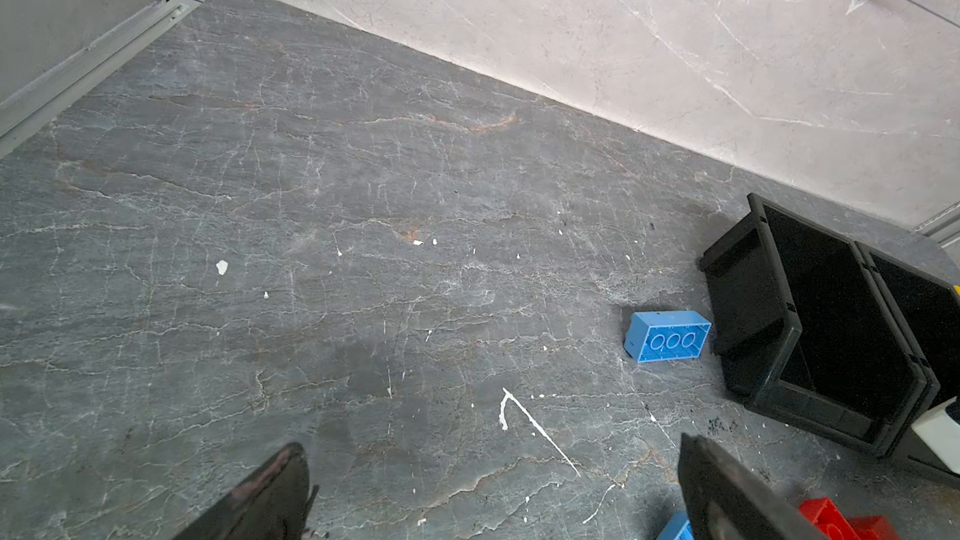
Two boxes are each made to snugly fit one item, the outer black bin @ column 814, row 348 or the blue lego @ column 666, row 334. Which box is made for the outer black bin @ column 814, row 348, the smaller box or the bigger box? The bigger box.
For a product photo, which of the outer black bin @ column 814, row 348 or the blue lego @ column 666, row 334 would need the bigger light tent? The outer black bin.
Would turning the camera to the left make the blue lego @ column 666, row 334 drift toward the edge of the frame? Yes.
